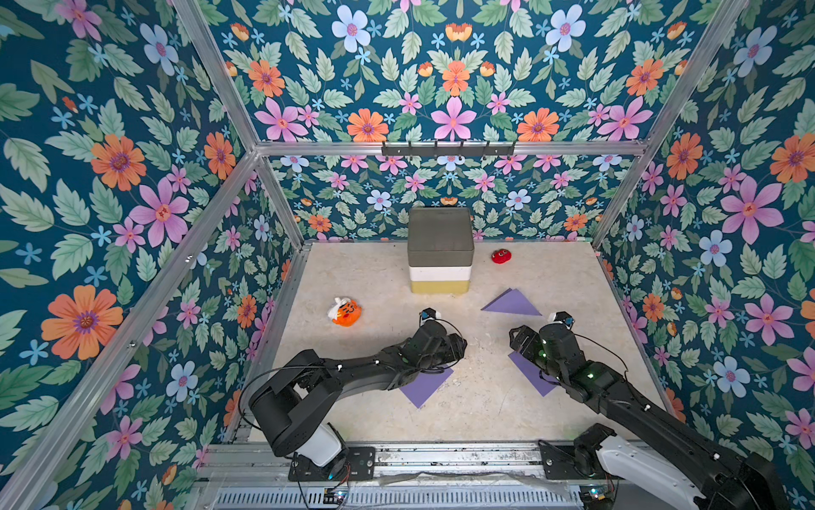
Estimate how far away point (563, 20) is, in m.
0.716
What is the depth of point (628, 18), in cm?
71.6
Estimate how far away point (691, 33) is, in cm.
74.4
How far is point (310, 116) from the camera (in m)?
0.886
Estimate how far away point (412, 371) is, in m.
0.666
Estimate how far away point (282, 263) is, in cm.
117.8
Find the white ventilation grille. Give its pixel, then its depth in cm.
(470, 498), 71.3 cm
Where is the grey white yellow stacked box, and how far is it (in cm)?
(441, 239), 118.9 cm
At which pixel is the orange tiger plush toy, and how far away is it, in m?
(344, 312), 0.964 m
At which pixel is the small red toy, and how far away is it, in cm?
(500, 256), 113.8 cm
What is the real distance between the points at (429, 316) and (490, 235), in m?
0.558
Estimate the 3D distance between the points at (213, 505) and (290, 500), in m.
0.172
